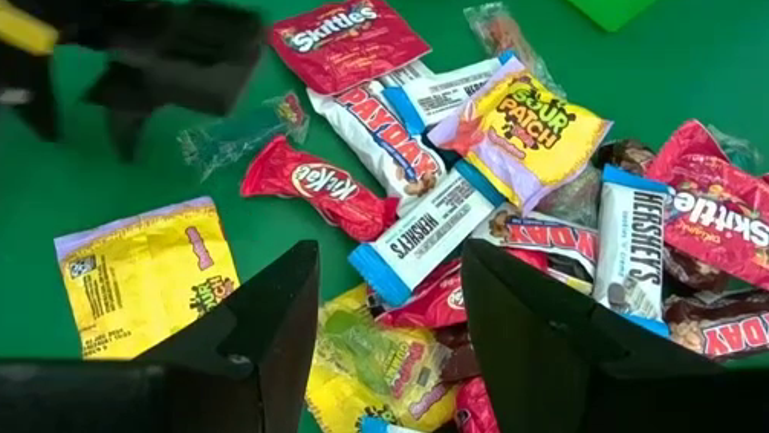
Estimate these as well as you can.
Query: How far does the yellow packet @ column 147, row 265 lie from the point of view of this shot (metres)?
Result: 0.243m
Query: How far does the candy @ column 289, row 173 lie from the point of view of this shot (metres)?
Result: 0.261m
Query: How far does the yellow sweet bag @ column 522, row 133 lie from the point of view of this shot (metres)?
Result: 0.272m
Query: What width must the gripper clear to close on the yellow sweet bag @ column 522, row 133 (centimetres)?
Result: 7.2cm
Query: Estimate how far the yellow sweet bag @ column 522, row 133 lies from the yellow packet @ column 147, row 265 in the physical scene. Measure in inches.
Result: 8.2in
